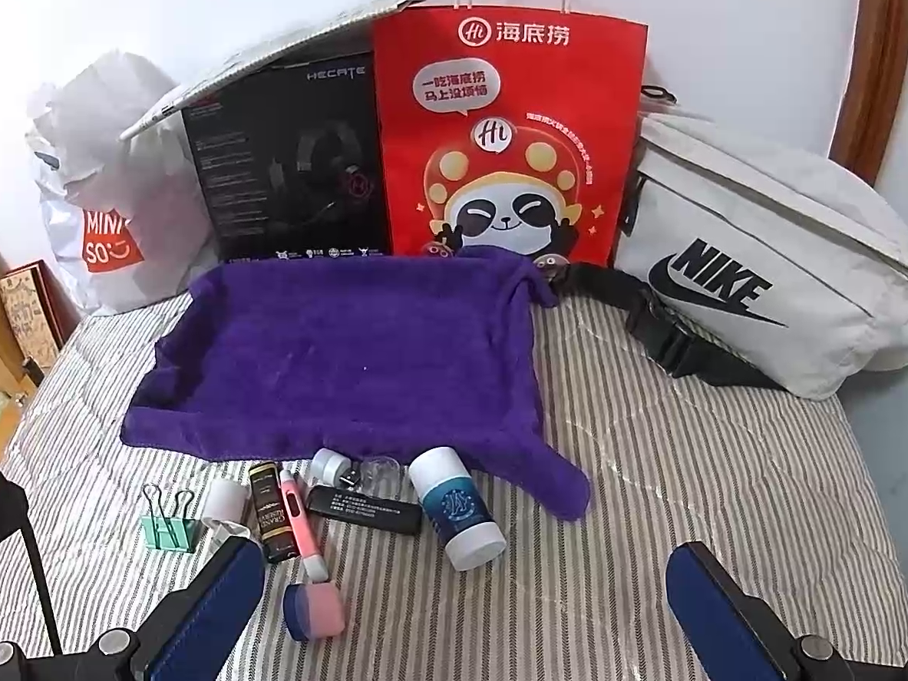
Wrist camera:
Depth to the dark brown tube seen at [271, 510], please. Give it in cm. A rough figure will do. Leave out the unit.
30
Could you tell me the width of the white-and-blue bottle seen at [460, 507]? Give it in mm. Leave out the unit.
34
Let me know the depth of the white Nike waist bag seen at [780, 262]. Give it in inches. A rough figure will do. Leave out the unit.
13
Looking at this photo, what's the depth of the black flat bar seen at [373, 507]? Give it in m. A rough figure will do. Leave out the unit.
0.30
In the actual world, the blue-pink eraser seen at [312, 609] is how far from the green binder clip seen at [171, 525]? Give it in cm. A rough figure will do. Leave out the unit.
13
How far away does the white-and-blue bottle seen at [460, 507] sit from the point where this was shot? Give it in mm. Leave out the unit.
277
